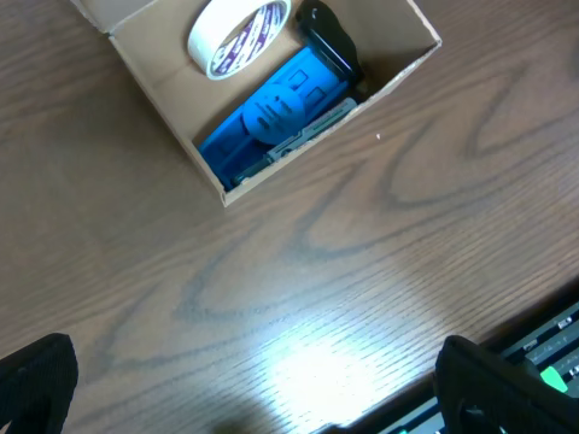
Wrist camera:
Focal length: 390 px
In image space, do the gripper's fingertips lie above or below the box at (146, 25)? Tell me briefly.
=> The gripper's fingertips appear below the box at (146, 25) in the image.
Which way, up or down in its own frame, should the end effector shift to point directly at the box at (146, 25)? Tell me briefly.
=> It's up in the gripper's frame.
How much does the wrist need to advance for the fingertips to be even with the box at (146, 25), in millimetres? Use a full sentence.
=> The axial distance from the jaws to the box is 240 mm.
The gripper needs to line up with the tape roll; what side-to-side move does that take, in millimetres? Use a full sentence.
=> For the fingers to line up with the tape roll, the hand should shift 20 mm to the left.
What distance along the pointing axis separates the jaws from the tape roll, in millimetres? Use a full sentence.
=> Only counting the approach direction, the tape roll is forward of the fingertip plane by 233 mm.
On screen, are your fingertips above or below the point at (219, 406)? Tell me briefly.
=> The fingertips appear above the point at (219, 406) in the image.
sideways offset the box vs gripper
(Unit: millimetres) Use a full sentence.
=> Seen from the wrist camera, the box is offset from the fingertips by 76 mm to the left.
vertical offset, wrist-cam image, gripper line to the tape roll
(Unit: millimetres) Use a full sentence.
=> On the wrist cam picture, the tape roll is away from where the fingers aim, vertically, by 71 mm up.
